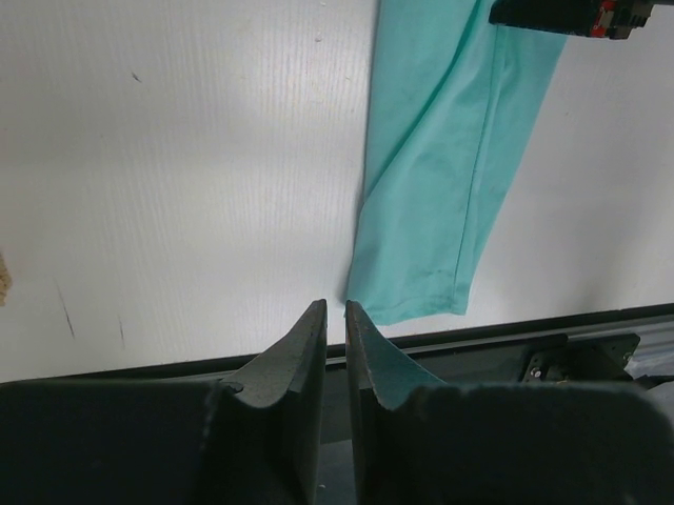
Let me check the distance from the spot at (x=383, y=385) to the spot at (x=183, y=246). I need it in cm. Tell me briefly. About 32.3 centimetres.
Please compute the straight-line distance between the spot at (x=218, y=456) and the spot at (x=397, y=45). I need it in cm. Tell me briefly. Somewhere around 33.8 centimetres.
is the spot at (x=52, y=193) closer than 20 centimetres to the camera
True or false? False
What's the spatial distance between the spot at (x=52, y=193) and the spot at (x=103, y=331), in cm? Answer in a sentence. I'd say 13.6 centimetres.
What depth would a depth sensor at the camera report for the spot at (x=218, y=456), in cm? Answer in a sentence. The spot at (x=218, y=456) sits about 3.8 centimetres away.
